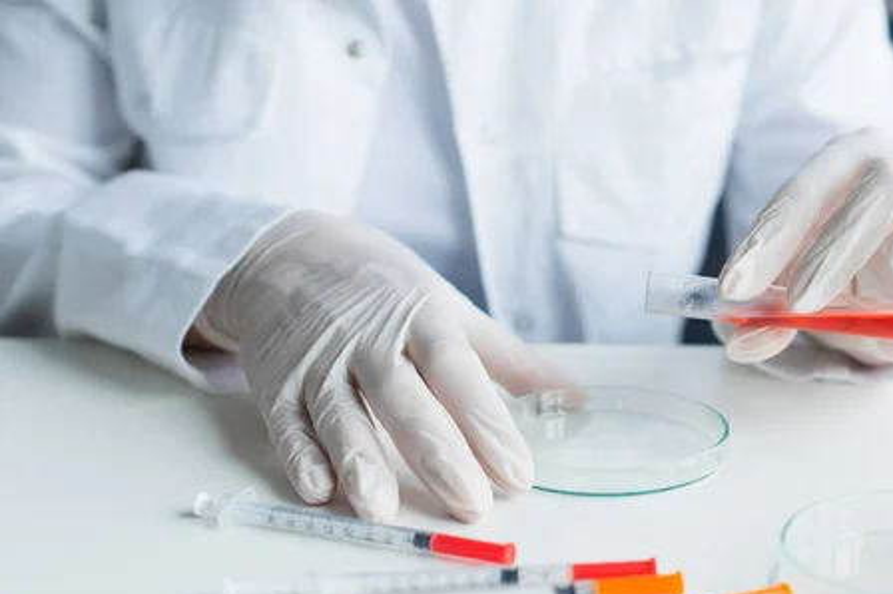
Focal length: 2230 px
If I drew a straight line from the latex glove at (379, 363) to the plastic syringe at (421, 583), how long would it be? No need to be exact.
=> about 5 inches
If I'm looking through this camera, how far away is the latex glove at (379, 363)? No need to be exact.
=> about 33 inches
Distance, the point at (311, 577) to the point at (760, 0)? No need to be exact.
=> about 17 inches
